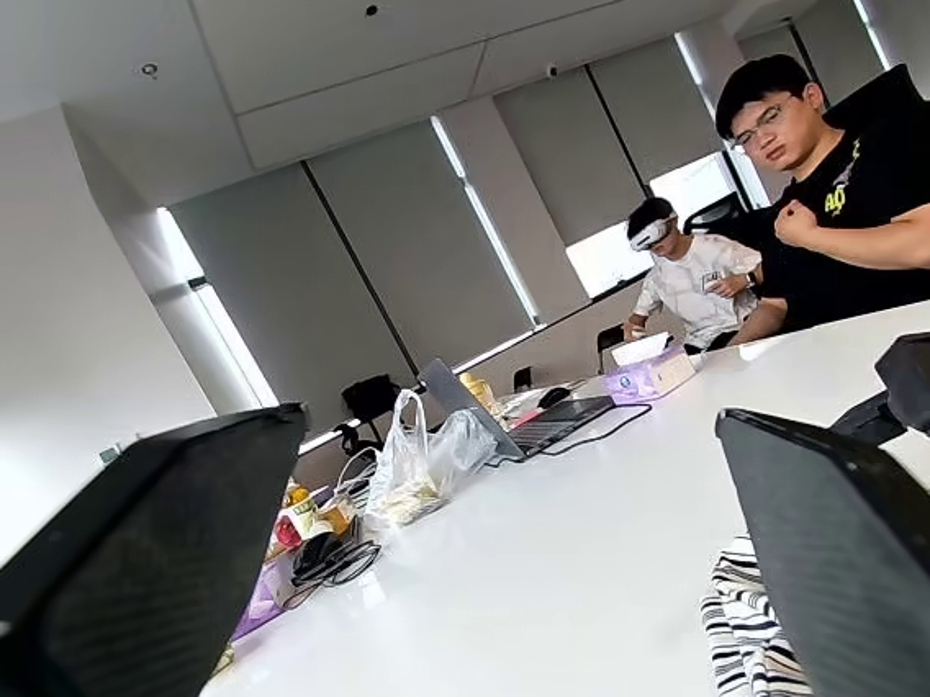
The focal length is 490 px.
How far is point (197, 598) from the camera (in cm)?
6.4
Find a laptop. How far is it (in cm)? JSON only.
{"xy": [460, 396], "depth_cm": 96.4}
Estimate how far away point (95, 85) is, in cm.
209.2
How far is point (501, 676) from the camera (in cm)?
34.8
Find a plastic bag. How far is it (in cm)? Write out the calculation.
Pixel: (423, 468)
Opposite edges: (381, 451), (463, 479)
Size in the image = √((463 − 381)² + (479 − 451)²) = 87 px
Actual size ≈ 16.2 cm
Distance = focal length × actual size / size in the image = 490 × 16.2 / 87 = 91.2 cm
